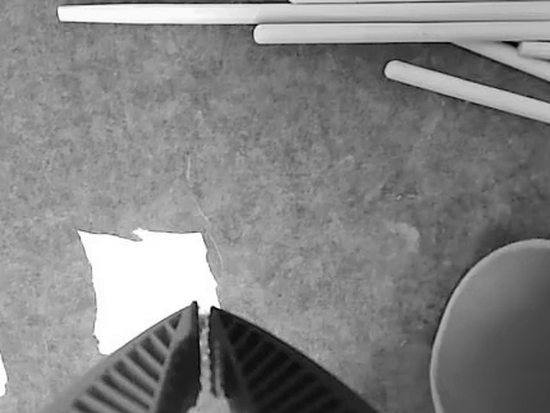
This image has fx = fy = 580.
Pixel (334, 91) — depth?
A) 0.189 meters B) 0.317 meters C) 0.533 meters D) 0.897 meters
A) 0.189 meters
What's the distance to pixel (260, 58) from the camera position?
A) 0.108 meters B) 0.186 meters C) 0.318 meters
B) 0.186 meters
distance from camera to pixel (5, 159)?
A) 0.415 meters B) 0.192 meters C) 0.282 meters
B) 0.192 meters
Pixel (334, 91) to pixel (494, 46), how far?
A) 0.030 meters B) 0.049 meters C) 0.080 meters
B) 0.049 meters
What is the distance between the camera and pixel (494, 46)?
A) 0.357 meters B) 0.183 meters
B) 0.183 meters
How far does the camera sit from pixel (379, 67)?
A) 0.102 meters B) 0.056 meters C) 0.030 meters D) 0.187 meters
D) 0.187 meters
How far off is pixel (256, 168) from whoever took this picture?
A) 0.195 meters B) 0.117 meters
A) 0.195 meters
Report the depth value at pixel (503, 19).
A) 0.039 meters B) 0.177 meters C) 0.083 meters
B) 0.177 meters
